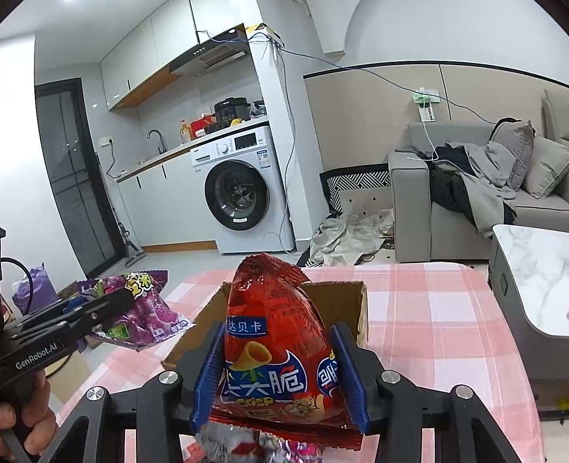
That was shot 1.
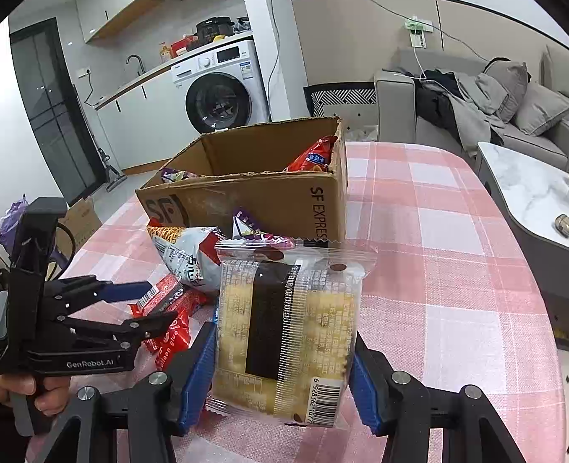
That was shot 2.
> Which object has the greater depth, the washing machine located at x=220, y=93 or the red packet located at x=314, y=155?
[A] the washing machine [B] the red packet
A
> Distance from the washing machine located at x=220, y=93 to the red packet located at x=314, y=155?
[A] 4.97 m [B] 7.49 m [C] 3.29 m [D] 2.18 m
D
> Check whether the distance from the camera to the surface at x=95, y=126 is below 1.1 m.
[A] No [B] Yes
A
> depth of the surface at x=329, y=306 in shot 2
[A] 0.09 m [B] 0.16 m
A
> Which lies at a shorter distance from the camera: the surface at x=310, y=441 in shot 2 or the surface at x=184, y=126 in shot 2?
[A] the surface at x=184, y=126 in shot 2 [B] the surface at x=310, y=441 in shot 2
B
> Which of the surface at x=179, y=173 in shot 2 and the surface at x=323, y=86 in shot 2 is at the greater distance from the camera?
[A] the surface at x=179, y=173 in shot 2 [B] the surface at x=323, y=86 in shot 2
B
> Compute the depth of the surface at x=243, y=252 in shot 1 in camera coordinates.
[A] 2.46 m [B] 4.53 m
A
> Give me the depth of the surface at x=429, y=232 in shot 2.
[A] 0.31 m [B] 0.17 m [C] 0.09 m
A
